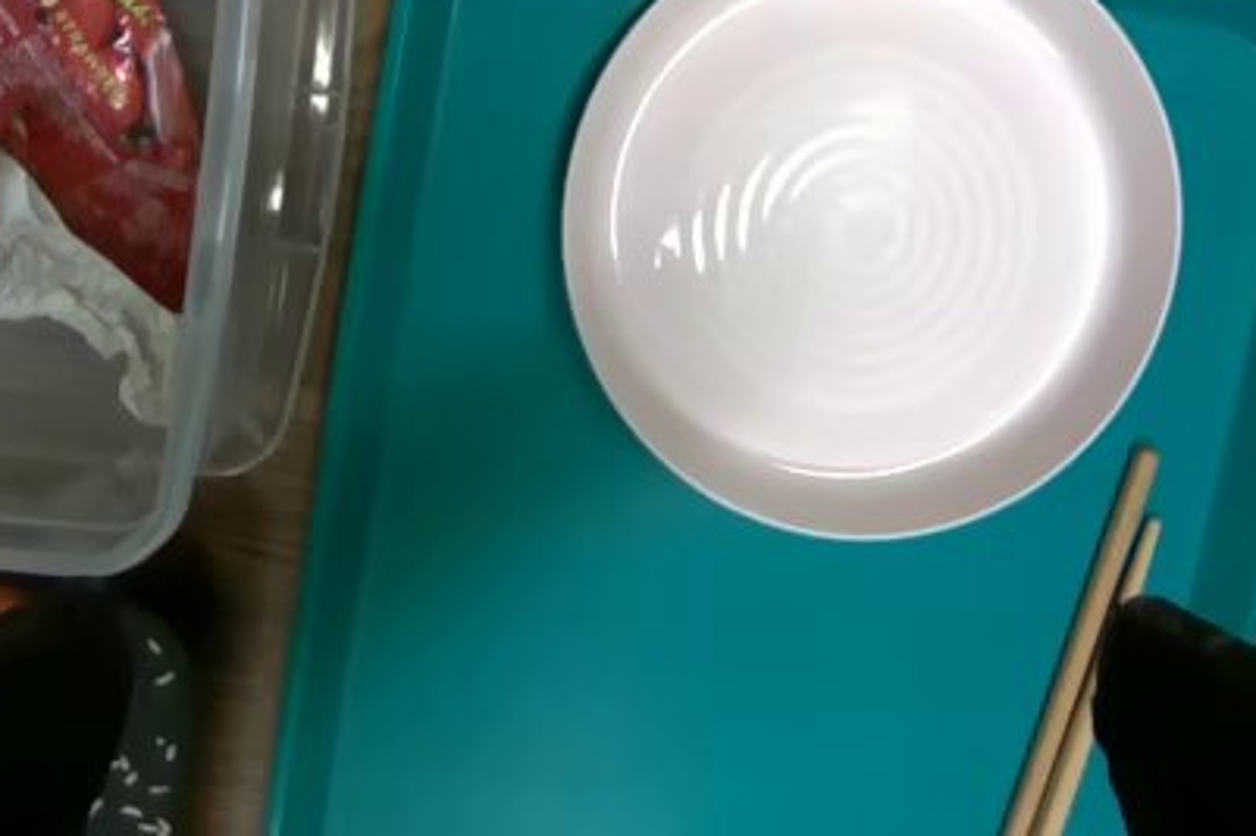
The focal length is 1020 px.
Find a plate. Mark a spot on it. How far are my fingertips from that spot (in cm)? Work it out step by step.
Where the fingertips would meet: pixel (606, 636), depth ≈ 9.5 cm
Plate: pixel (875, 211), depth ≈ 31.6 cm
Ahead = object depth - fingertip depth = 31.6 - 9.5 = 22.1 cm
Right of the fingertips ≈ 8.1 cm
Down from the fingertips ≈ -5.4 cm
Total distance = √(ahead² + right² + down²) = √(22.1² + 8.1² + (-5.4)²) = 24.1 cm
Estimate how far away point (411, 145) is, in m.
0.306
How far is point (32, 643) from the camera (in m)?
0.080
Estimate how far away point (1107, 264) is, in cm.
31.8
